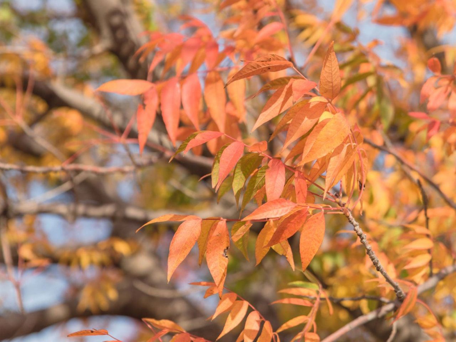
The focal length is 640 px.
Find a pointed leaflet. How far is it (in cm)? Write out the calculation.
Location: (217, 254)
Opposite edges: (219, 221), (219, 295)
Span in the image = 295 - 221 = 74 px
Physical span ~ 6.7 cm
Depth = focal length * physical span / span in the image = 640 * 6.7 / 74 = 57.9 cm
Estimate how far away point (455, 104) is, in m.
0.732
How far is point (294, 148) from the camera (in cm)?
59.0
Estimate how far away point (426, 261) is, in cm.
76.5
